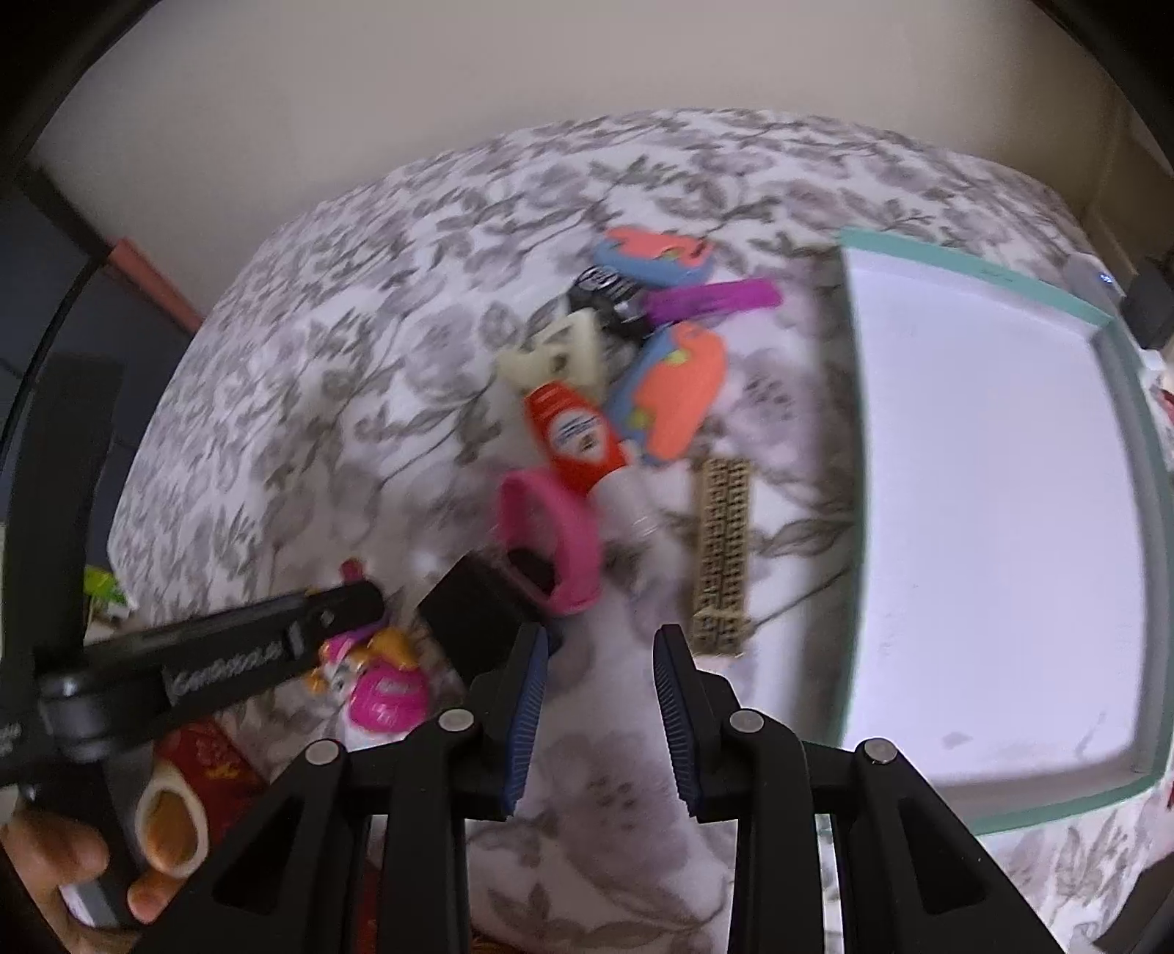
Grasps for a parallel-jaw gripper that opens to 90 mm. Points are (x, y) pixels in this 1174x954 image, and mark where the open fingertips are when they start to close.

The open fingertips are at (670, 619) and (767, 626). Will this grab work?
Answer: Yes

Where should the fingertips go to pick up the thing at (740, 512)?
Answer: [[701, 461], [736, 668]]

